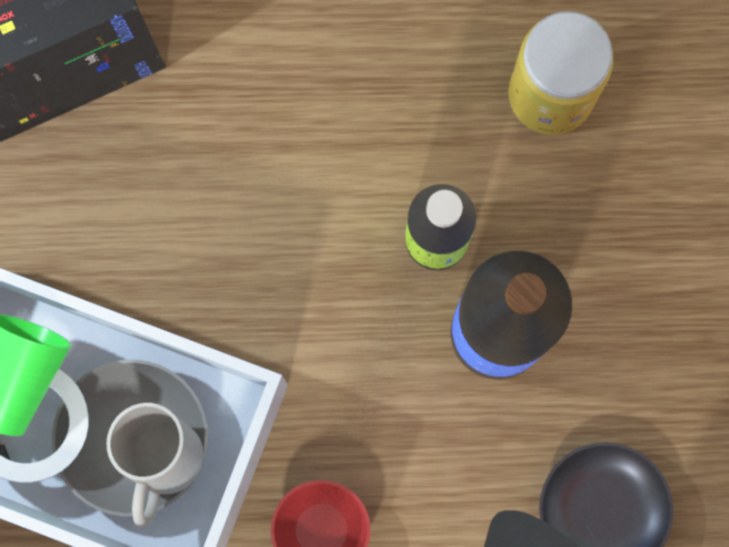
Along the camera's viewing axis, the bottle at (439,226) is 1.48 meters out.
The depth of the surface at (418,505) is 1.61 meters.
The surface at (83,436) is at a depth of 1.56 meters.
